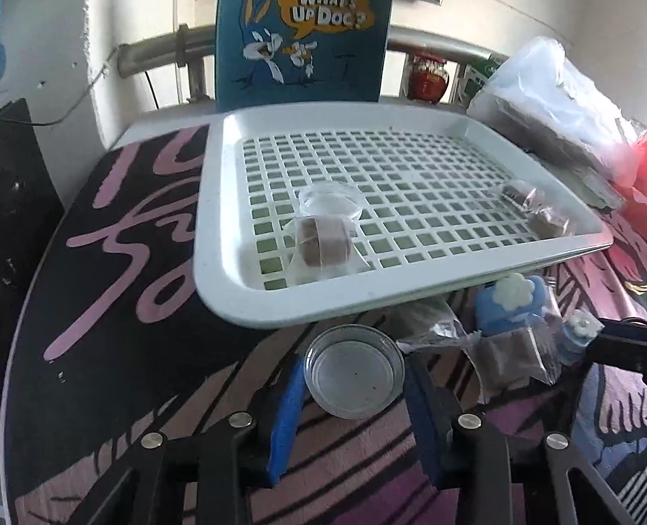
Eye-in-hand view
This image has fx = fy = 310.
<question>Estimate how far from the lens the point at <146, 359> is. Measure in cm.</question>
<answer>12.6 cm.</answer>
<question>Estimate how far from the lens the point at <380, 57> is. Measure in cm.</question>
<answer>38.8 cm.</answer>
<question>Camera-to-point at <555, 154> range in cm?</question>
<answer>34.9 cm.</answer>
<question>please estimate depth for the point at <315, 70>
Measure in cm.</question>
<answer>39.2 cm.</answer>
